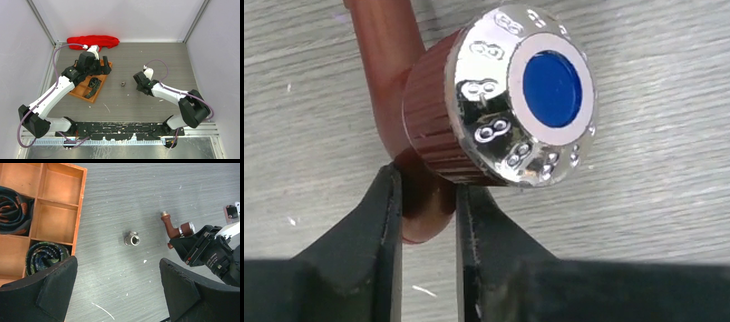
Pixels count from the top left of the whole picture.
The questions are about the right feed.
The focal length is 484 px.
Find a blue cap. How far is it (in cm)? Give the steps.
Location: (555, 89)
Endpoints: (552, 51), (552, 127)
Span in pixels = 127 - 51 = 76 px
Actual span: about 1.5 cm
Distance = focal length * actual span / span in pixels = 484 * 1.5 / 76 = 9.6 cm
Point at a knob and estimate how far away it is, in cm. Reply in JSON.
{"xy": [475, 116], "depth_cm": 9.1}
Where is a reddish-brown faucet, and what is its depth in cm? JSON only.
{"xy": [391, 61], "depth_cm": 13.6}
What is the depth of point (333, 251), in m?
0.08
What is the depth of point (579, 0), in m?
0.17
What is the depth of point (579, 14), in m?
0.17
